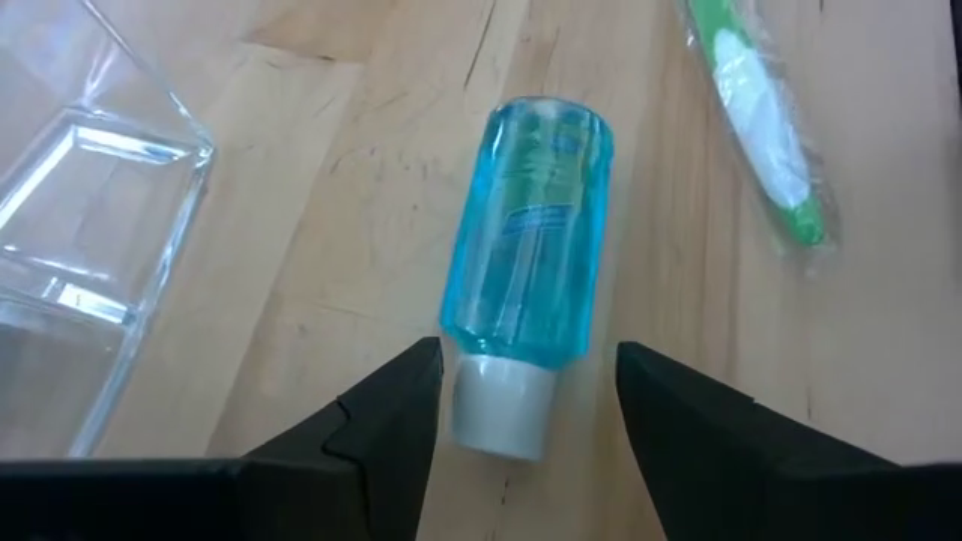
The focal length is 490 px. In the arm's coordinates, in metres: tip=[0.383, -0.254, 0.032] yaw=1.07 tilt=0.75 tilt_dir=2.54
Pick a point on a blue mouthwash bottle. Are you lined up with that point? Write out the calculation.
Blue mouthwash bottle: at (525, 226)
Spot straight below the gripper: (530, 360)
Offset right in the image ≈ -0.002 m
Offset up in the image ≈ 0.030 m
Image right, in the arm's axes = (cos(yaw), sin(yaw)) = (cos(1.07), sin(1.07)) = (0.480, 0.877)
Image up, in the arm's axes = (-sin(yaw), cos(yaw)) = (-0.877, 0.480)
Move = offset right · image right + offset up · image up = -0.002 · (0.480, 0.877) + 0.030 · (-0.877, 0.480) = (-0.027, 0.013) m
New position = tip + move = (0.383, -0.254) + (-0.027, 0.013) = (0.356, -0.241) m
Distance to move = √((-0.027)² + 0.013²) = 0.030 m
Lined up (within 0.02 m)? 0.030 ≥ 0.02, so no
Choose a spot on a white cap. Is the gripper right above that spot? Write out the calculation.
White cap: at (496, 406)
Spot straight below the gripper: (530, 360)
Offset right in the image ≈ -0.007 m
Offset up in the image ≈ -0.010 m
Image right, in the arm's axes = (cos(yaw), sin(yaw)) = (cos(1.07), sin(1.07)) = (0.480, 0.877)
Image up, in the arm's axes = (-sin(yaw), cos(yaw)) = (-0.877, 0.480)
Move = offset right · image right + offset up · image up = -0.007 · (0.480, 0.877) + (-0.010) · (-0.877, 0.480) = (0.005, -0.011) m
New position = tip + move = (0.383, -0.254) + (0.005, -0.011) = (0.388, -0.265) m
Distance to move = √(0.005² + (-0.011)²) = 0.012 m
Lined up (within 0.02 m)? 0.012 < 0.02, so yes
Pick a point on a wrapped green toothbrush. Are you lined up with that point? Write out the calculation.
Wrapped green toothbrush: at (759, 136)
Spot straight below the gripper: (530, 360)
Offset right in the image ≈ 0.067 m
Offset up in the image ≈ 0.064 m
Image right, in the arm's axes = (cos(yaw), sin(yaw)) = (cos(1.07), sin(1.07)) = (0.480, 0.877)
Image up, in the arm's axes = (-sin(yaw), cos(yaw)) = (-0.877, 0.480)
Move = offset right · image right + offset up · image up = 0.067 · (0.480, 0.877) + 0.064 · (-0.877, 0.480) = (-0.024, 0.089) m
New position = tip + move = (0.383, -0.254) + (-0.024, 0.089) = (0.359, -0.165) m
Distance to move = √((-0.024)² + 0.089²) = 0.092 m
Lined up (within 0.02 m)? 0.092 ≥ 0.02, so no
